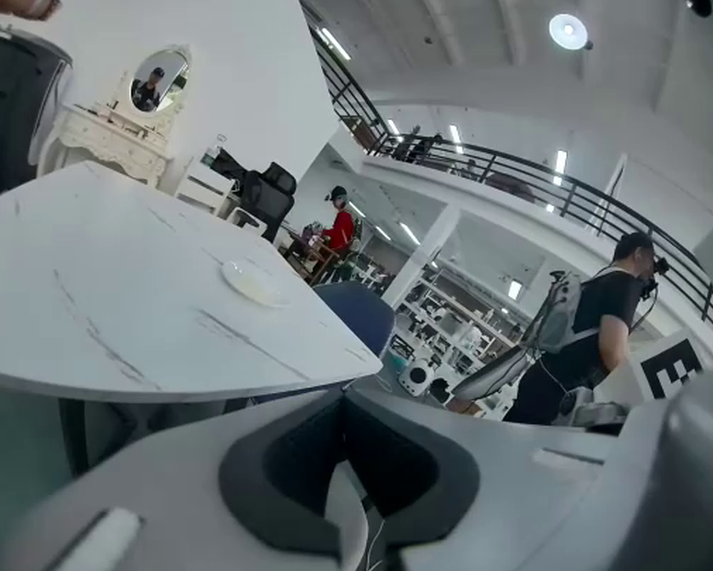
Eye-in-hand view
Given pixel (213, 255) and pixel (221, 313), the farther one from the lens is pixel (213, 255).
Between the plate near (254, 282) and pixel (228, 188), the greater distance from the camera belongs to pixel (228, 188).
In camera coordinates, pixel (216, 327) has a depth of 8.5 inches.
